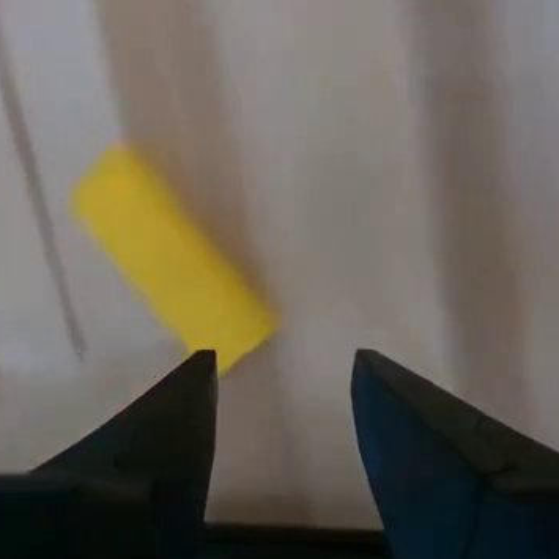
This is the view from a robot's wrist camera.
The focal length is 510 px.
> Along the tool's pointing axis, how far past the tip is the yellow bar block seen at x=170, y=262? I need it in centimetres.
~6.7 centimetres
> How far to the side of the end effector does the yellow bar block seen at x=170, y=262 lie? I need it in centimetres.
3.4 centimetres to the left
